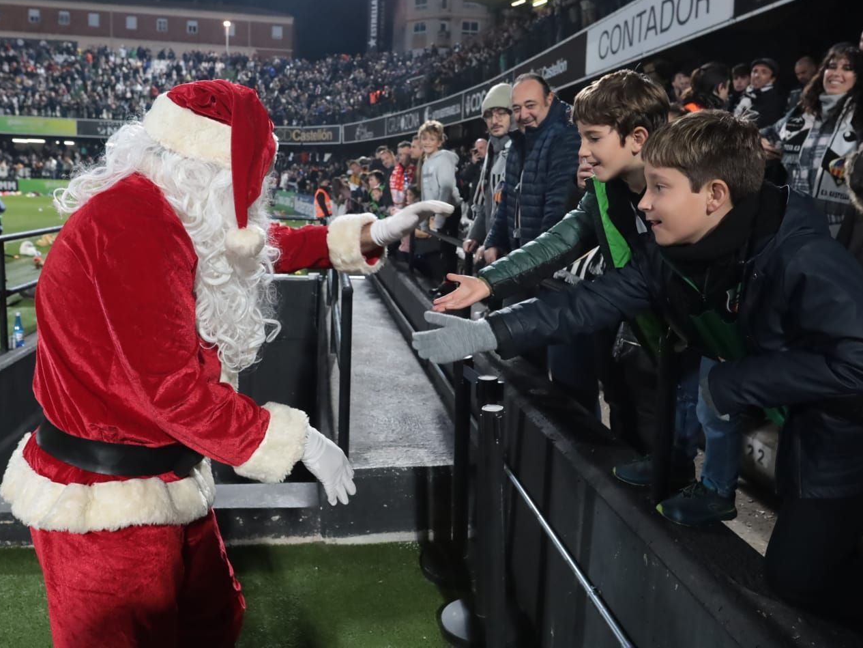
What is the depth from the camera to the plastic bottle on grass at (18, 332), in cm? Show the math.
Opposite edges: (16, 311), (18, 348)
Real size across the view ≈ 28.8 cm
Size in pixels = √((18 - 16)² + (348 - 311)²) = 37 px
Focal length ≈ 730 px
Distance = focal length · real size / size in pixels = 730 · 28.8 / 37 = 568.2 cm
